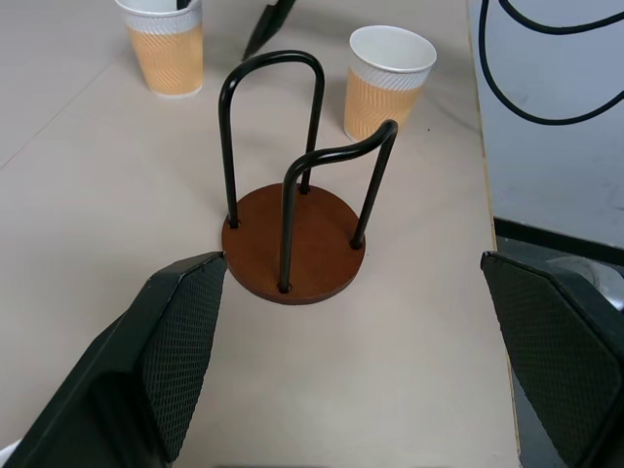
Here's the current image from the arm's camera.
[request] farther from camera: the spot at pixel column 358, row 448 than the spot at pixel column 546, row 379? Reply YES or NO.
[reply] YES
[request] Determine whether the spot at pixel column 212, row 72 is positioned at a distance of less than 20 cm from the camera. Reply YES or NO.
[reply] NO
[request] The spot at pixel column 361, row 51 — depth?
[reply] 31.9 cm
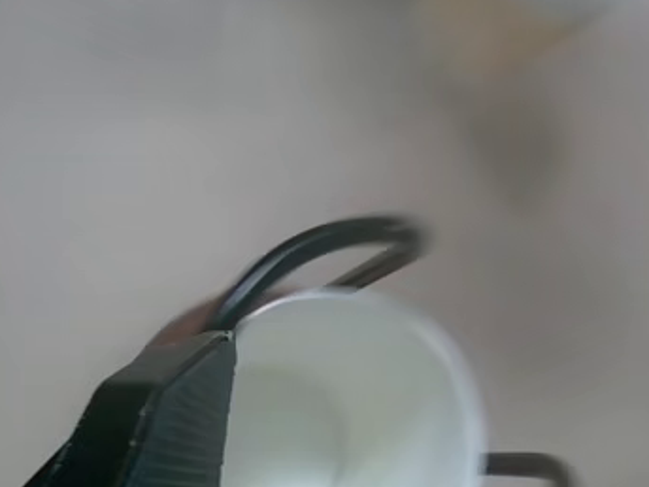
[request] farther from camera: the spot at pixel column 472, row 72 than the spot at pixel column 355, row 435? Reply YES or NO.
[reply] YES
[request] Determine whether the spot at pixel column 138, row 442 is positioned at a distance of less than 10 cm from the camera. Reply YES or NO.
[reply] YES
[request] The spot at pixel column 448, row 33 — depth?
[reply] 29.3 cm
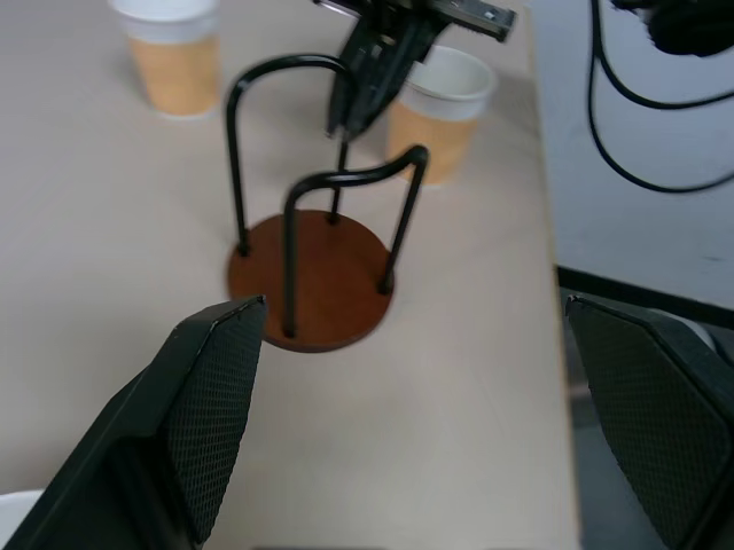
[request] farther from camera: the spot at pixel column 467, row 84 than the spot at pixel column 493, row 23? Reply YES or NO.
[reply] YES
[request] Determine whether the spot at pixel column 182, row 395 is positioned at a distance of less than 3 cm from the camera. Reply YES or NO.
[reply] NO
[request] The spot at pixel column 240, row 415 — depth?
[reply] 8.6 cm
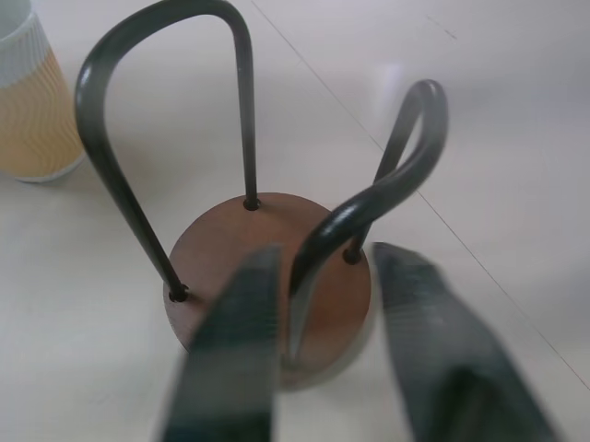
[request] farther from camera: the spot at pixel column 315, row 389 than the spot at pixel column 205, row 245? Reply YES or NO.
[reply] NO
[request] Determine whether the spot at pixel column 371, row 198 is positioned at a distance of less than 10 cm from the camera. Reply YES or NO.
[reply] YES
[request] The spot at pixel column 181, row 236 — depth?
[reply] 19.9 cm
